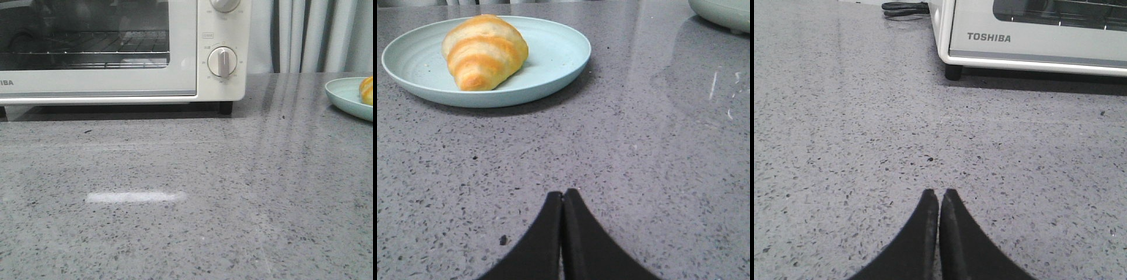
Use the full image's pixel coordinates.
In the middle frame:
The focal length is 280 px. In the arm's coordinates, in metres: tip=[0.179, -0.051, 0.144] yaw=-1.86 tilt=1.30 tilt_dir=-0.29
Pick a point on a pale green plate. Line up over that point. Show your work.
Pale green plate: at (552, 70)
Spot straight below the gripper: (569, 263)
Offset right in the image ≈ -0.011 m
Offset up in the image ≈ 0.210 m
Image right, in the arm's axes = (cos(yaw), sin(yaw)) = (cos(-1.86), sin(-1.86)) = (-0.285, -0.958)
Image up, in the arm's axes = (-sin(yaw), cos(yaw)) = (0.958, -0.285)
Move = offset right × image right + offset up × image up = -0.011 × (-0.285, -0.958) + 0.210 × (0.958, -0.285) = (0.204, -0.049) m
Target = tip + move = (0.179, -0.051) + (0.204, -0.049) = (0.383, -0.100) m
Distance to move = √(0.204² + (-0.049)²) = 0.210 m
Lined up before the move (within 0.02 m)? 0.210 ≥ 0.02, so no
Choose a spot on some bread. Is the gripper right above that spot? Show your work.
Bread: at (483, 52)
Spot straight below the gripper: (569, 263)
Offset right in the image ≈ -0.070 m
Offset up in the image ≈ 0.175 m
Image right, in the arm's axes = (cos(yaw), sin(yaw)) = (cos(-1.86), sin(-1.86)) = (-0.285, -0.958)
Image up, in the arm's axes = (-sin(yaw), cos(yaw)) = (0.958, -0.285)
Move = offset right × image right + offset up × image up = -0.070 × (-0.285, -0.958) + 0.175 × (0.958, -0.285) = (0.188, 0.017) m
Target = tip + move = (0.179, -0.051) + (0.188, 0.017) = (0.367, -0.034) m
Distance to move = √(0.188² + 0.017²) = 0.189 m
Lined up (within 0.02 m)? 0.189 ≥ 0.02, so no
